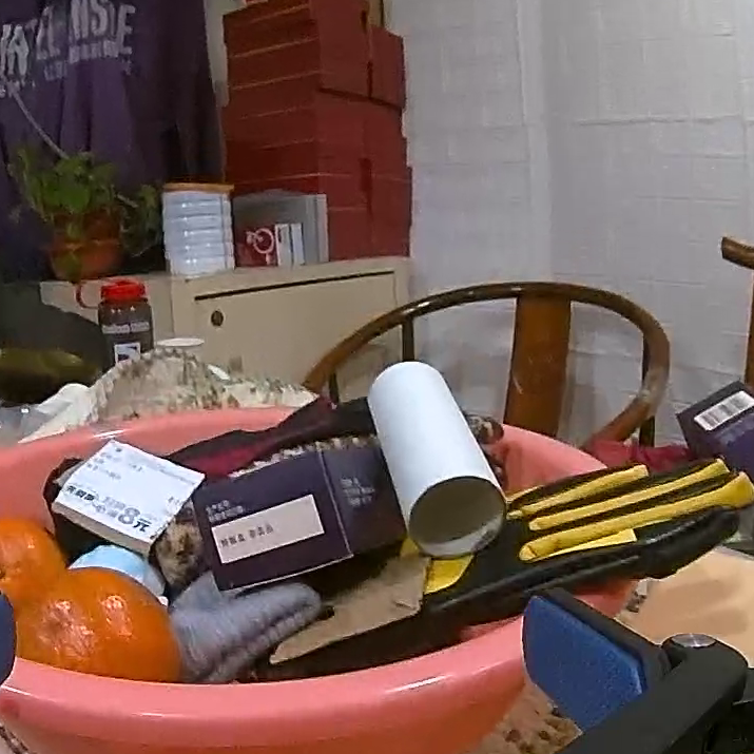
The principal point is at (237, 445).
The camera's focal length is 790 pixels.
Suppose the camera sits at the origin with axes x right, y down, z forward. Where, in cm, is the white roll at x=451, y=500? (6.7, 3.6, 29.5)
